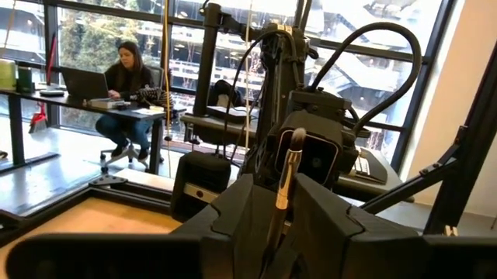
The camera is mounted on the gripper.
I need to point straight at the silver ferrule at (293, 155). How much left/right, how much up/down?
Roughly 8 millimeters to the right and 14 millimeters up.
